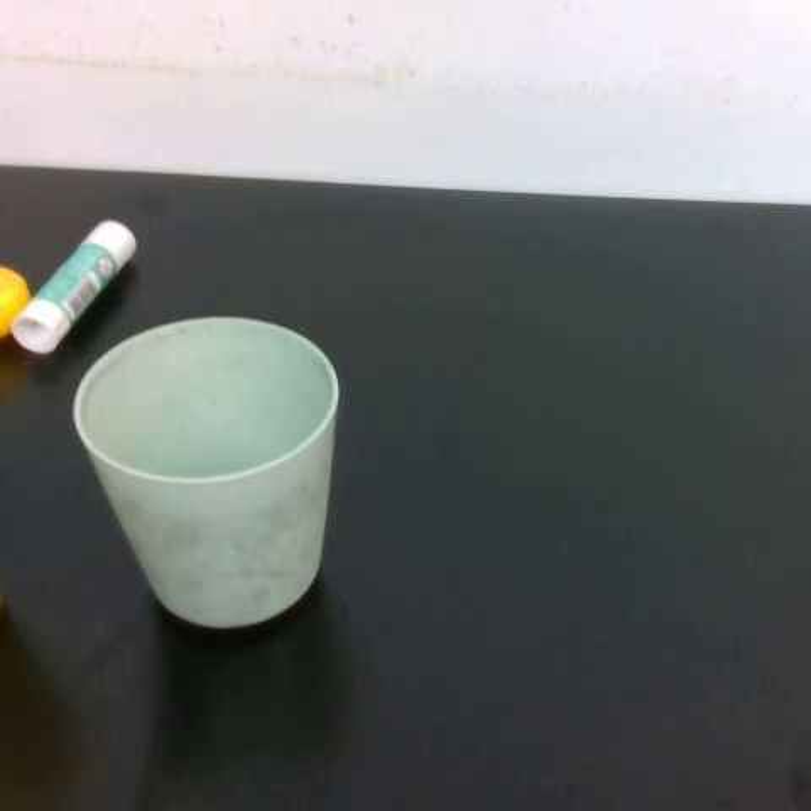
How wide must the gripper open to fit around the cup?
Best guess: 75 mm.

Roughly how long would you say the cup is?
107 mm, roughly.

